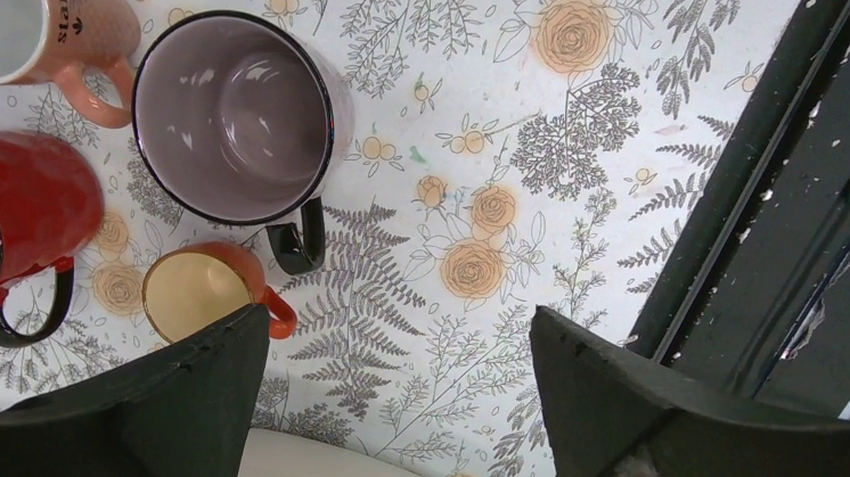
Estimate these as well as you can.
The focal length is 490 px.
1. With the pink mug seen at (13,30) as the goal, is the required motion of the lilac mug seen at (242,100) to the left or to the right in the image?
left
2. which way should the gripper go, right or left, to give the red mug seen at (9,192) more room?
right
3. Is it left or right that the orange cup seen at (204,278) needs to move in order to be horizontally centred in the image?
right
